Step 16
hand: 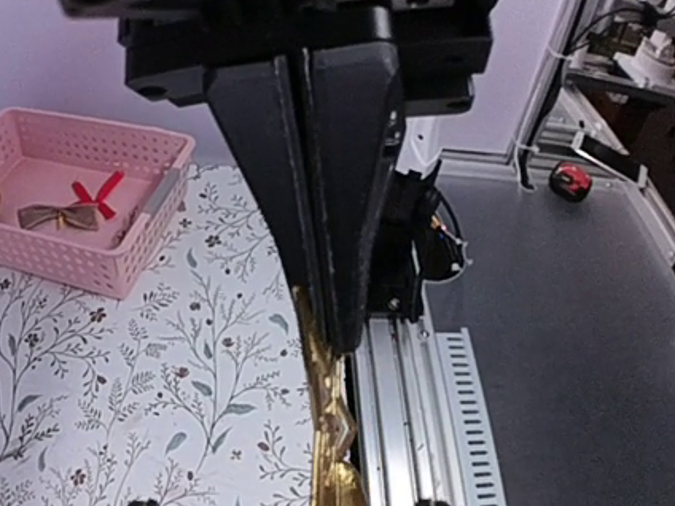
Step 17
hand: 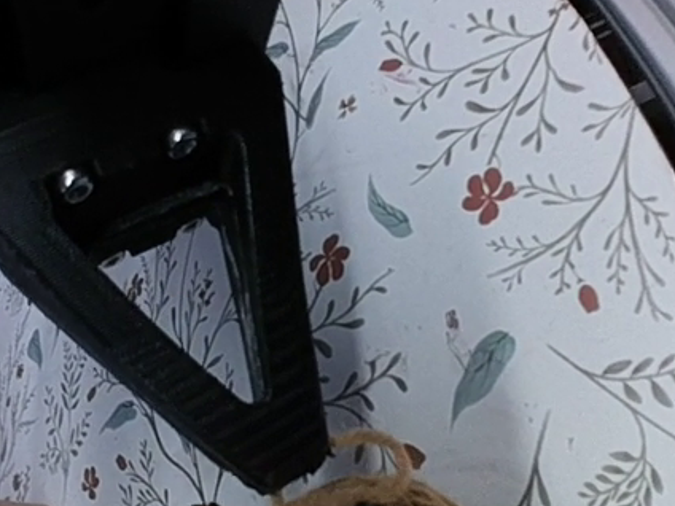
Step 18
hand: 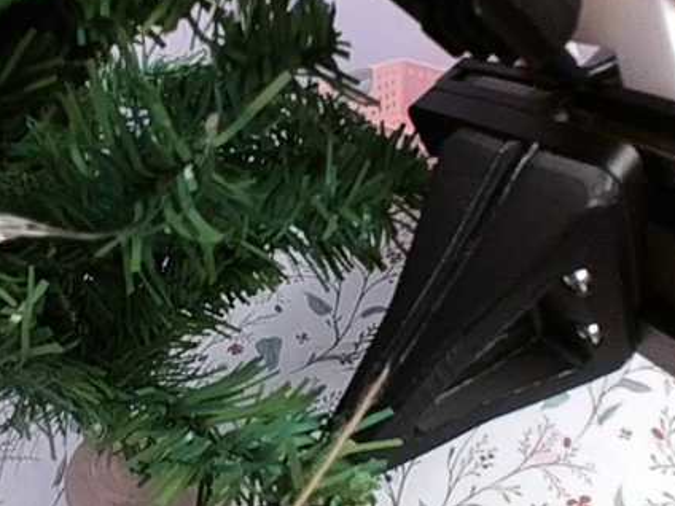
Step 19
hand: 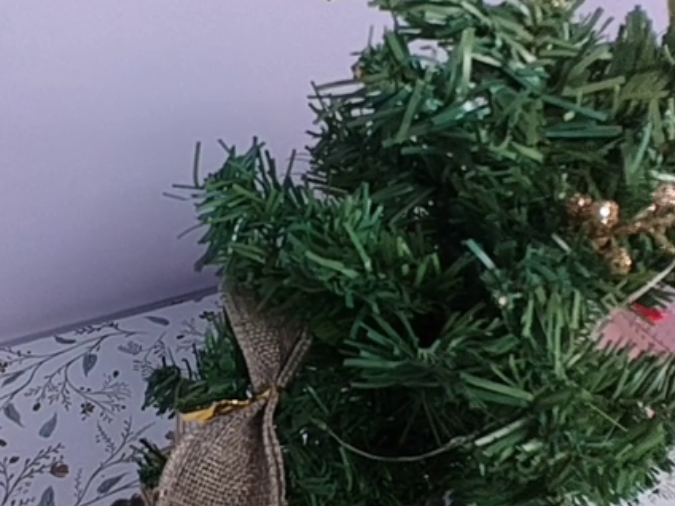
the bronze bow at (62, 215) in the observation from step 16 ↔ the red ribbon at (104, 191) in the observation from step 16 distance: 67 mm
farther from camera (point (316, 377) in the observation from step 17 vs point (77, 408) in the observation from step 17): Point (77, 408) in the observation from step 17
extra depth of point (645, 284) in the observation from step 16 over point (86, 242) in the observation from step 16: 97 mm
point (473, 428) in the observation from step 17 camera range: 148 mm
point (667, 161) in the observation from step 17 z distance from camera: 141 mm
